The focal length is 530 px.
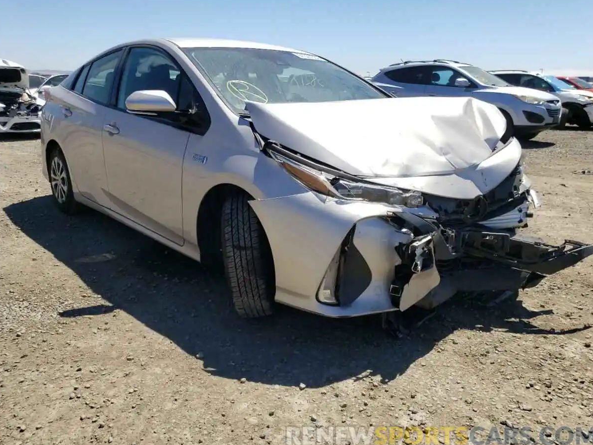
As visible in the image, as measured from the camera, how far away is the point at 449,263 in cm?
284

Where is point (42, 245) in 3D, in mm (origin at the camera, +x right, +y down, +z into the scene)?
(-2137, 192, 4447)

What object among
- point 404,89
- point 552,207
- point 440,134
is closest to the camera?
point 440,134

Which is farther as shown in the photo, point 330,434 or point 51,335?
point 51,335

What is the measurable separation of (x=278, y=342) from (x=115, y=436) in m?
1.00

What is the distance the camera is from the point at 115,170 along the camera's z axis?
3958 mm

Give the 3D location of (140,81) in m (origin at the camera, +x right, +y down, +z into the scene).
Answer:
(-1.16, -1.06, 3.95)

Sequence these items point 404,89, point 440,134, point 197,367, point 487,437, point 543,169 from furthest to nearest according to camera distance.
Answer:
point 404,89, point 543,169, point 440,134, point 197,367, point 487,437

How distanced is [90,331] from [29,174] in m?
5.16

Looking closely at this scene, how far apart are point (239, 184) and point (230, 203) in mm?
158

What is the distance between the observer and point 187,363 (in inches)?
107

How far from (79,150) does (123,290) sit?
1578 millimetres

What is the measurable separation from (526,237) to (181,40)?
2.67 metres

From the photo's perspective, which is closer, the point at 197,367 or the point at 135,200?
the point at 197,367

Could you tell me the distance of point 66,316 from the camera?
126 inches

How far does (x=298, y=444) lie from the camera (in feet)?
6.98

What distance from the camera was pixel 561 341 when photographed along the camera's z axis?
290cm

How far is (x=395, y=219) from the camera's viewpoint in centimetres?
259

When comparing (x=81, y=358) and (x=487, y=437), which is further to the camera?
(x=81, y=358)

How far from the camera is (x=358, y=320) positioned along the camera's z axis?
3.08m

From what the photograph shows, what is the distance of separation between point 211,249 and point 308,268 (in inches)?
36.6

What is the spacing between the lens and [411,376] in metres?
2.58

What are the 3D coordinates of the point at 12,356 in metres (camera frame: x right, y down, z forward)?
(-1.50, 0.71, 2.78)
